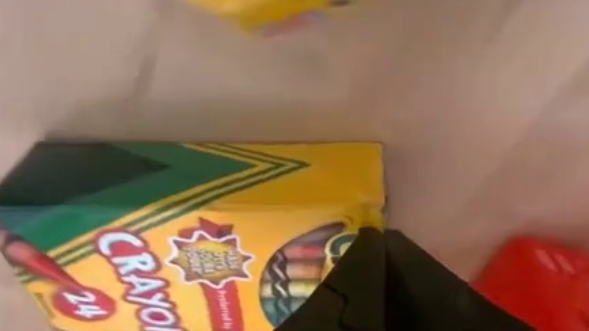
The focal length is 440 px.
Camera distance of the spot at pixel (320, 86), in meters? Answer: Roughly 0.111 meters from the viewpoint.
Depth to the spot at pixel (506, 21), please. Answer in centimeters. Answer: 9.5 centimeters.
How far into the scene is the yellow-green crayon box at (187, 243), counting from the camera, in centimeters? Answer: The camera is 11.2 centimeters from the yellow-green crayon box at (187, 243).
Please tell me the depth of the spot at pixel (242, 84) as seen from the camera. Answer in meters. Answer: The camera is 0.113 meters from the spot at pixel (242, 84).
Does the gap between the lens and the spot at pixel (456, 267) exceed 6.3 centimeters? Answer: Yes.
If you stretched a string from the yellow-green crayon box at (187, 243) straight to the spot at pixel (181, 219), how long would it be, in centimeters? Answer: That's roughly 0.8 centimeters.
